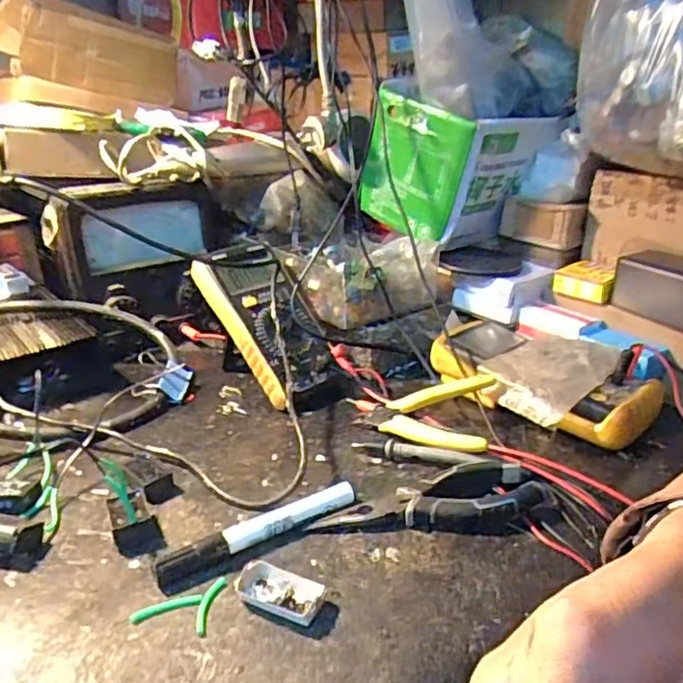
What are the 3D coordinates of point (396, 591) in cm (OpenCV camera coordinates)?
(3.2, 14.7, 35.7)

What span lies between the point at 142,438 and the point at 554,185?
0.471 metres

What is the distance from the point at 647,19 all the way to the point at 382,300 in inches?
12.35

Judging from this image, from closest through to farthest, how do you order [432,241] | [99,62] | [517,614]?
1. [517,614]
2. [432,241]
3. [99,62]

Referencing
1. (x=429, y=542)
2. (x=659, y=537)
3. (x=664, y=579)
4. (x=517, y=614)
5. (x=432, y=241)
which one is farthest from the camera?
(x=432, y=241)

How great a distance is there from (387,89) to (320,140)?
0.087m

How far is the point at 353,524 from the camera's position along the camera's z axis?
0.405 meters

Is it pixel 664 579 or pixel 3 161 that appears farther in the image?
pixel 3 161

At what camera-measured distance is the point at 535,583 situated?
0.364 m

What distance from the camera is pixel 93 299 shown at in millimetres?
630

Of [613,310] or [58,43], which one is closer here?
[613,310]

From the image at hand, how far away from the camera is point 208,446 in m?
0.507

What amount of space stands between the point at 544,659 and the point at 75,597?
0.270 metres

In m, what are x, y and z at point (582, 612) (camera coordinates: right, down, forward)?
(0.080, 0.089, 0.202)

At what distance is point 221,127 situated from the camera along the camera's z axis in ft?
2.295

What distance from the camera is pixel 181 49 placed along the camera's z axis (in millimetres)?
810

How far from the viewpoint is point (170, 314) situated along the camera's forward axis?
692mm

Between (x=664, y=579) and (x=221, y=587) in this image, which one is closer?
(x=664, y=579)

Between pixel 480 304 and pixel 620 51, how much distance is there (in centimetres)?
26.6

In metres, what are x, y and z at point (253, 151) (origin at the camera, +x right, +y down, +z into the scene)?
(-0.100, -0.214, 0.689)

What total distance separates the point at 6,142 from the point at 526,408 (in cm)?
55.4

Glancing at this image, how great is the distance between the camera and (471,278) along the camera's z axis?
640 mm

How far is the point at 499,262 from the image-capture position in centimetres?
66.8
